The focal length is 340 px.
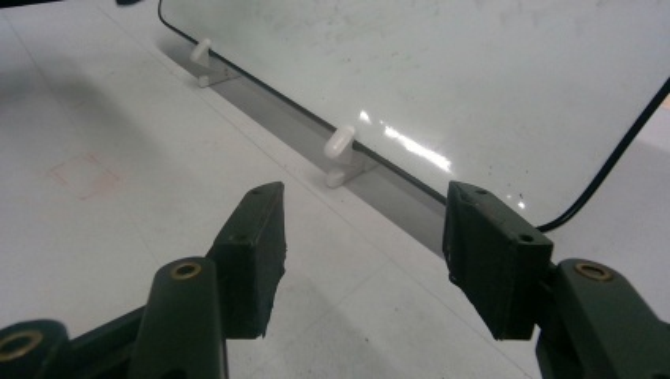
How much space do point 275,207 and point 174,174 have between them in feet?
0.531

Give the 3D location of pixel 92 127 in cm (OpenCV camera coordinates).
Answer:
(-18.1, -4.6, 25.5)

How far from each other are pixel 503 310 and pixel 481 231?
1.8 cm

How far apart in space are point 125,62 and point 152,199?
20.4 cm

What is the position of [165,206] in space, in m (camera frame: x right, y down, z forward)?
(-0.100, 0.010, 0.202)

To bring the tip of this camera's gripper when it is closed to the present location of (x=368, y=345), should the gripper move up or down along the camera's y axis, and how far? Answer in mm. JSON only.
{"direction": "down", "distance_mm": 61}

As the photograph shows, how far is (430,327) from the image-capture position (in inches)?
6.07

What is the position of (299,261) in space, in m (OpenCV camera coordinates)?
(-0.018, 0.037, 0.177)

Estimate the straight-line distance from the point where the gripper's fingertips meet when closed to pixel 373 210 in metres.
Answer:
0.092

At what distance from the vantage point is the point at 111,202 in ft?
0.666

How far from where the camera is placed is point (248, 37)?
0.267 metres

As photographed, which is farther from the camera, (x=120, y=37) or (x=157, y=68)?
(x=120, y=37)

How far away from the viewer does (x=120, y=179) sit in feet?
0.713

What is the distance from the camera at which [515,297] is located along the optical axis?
0.233 feet

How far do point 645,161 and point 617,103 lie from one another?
0.140m

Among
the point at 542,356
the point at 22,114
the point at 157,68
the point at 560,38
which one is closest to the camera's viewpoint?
the point at 542,356

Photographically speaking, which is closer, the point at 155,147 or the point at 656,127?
the point at 155,147

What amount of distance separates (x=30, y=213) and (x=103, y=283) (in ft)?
0.248

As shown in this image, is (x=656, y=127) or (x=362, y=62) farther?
(x=656, y=127)

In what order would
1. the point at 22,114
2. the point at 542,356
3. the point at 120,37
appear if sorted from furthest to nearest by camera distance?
the point at 120,37
the point at 22,114
the point at 542,356

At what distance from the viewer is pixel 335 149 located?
196 mm

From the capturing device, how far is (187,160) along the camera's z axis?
0.231 meters

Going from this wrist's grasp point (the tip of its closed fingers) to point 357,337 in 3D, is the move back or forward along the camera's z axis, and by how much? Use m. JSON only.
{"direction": "forward", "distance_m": 0.038}

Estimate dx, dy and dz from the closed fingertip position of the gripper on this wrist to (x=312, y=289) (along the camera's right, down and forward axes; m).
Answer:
(-0.020, 0.042, 0.054)

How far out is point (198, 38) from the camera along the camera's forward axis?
0.974 ft

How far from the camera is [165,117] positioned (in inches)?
10.50
